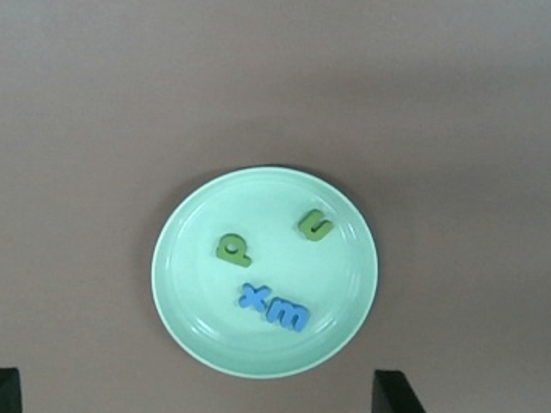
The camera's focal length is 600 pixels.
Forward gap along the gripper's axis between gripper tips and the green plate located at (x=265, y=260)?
38.3 centimeters
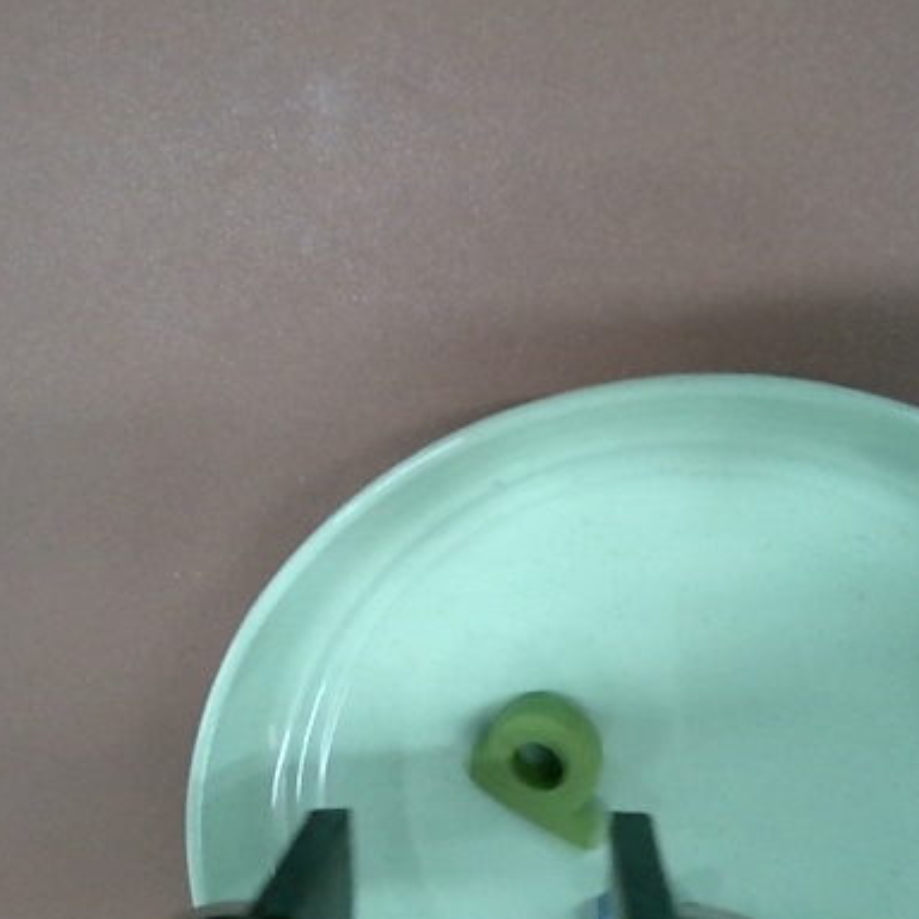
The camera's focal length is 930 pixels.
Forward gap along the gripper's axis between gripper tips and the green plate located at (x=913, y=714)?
2.6 centimeters
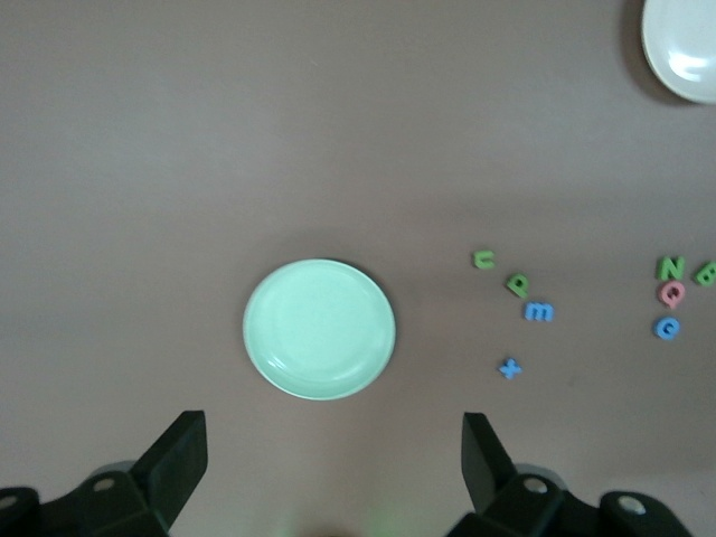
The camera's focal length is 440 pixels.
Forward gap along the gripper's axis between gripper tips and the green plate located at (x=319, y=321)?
43.4 centimeters
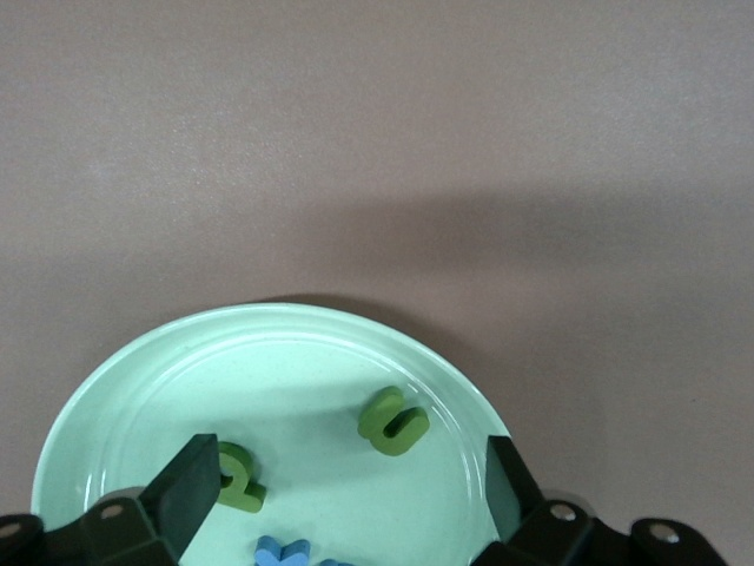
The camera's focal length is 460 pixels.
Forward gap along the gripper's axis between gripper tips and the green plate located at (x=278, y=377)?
2.9 centimeters
